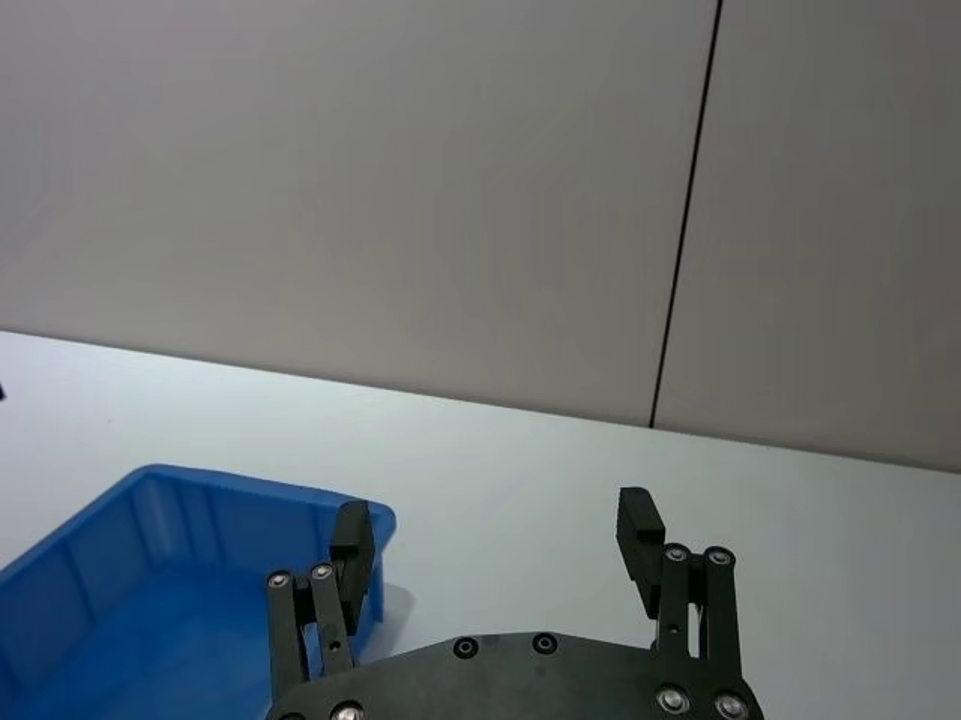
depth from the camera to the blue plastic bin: 364 mm.
